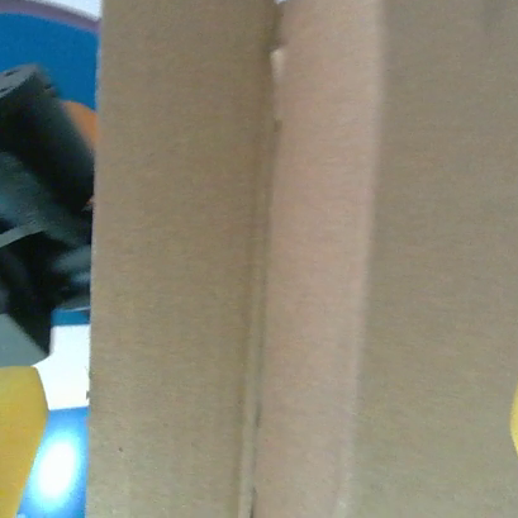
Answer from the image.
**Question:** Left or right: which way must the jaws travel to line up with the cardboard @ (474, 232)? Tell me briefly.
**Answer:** In the photo, the cardboard @ (474, 232) is found to the right of the gripper.

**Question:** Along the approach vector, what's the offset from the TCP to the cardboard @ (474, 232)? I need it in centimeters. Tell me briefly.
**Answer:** Measured along the approach axis, the fingertips are short of the cardboard @ (474, 232) by 4.2 cm.

